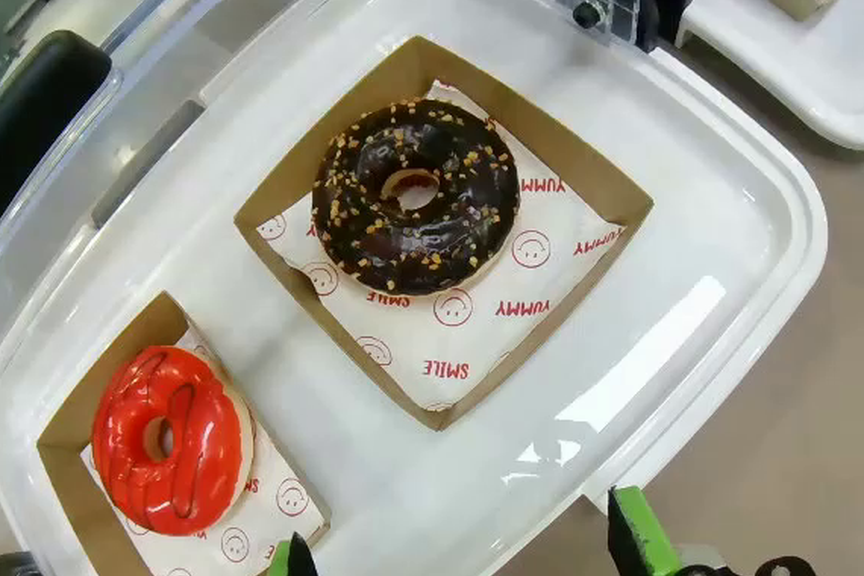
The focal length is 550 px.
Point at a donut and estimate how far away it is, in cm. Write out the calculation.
Location: (425, 143)
Endpoints: (326, 154), (504, 240)
Size in pixels = sqrt((504 - 326)^2 + (240 - 154)^2) = 198 px
True size ≈ 8.8 cm
Depth = focal length * true size / size in pixels = 550 * 8.8 / 198 = 24.4 cm
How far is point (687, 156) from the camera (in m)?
0.234
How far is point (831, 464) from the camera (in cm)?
22.4
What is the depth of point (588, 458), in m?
0.222
